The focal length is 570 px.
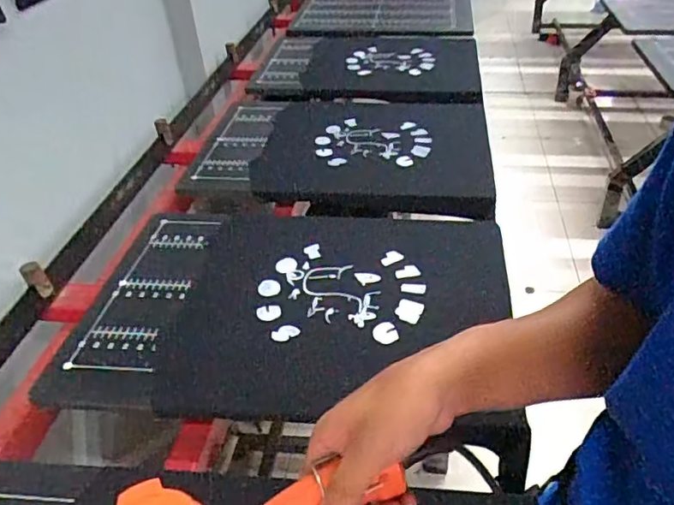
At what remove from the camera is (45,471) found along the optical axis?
0.638 m

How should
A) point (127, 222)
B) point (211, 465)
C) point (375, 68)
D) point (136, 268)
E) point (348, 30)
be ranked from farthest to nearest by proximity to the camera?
point (348, 30)
point (375, 68)
point (127, 222)
point (136, 268)
point (211, 465)

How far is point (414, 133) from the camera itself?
1240 mm

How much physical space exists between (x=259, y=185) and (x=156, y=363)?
0.505m

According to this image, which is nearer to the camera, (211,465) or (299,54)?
(211,465)

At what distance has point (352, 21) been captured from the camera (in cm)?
186.6

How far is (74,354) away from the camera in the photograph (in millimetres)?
779

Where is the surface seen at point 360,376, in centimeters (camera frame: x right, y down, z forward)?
(3.1, 16.6, 75.8)

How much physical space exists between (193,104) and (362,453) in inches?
41.45

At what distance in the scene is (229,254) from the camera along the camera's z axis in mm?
942

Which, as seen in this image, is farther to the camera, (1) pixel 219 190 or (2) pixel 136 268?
(1) pixel 219 190

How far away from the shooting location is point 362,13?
193.2 cm

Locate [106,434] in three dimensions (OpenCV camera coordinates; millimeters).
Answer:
(-279, 222, 714)

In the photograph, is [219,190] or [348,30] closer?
[219,190]

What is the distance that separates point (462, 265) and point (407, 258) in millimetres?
88

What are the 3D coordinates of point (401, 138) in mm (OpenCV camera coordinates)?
(141, -249, 1228)

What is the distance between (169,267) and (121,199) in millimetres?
258

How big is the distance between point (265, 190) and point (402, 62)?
27.49 inches

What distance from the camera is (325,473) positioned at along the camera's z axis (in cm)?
36.6

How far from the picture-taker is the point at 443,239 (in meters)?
0.915

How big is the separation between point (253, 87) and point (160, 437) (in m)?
1.010

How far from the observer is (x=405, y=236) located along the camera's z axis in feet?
3.027

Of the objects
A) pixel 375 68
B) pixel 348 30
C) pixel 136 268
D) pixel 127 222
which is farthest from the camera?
pixel 348 30
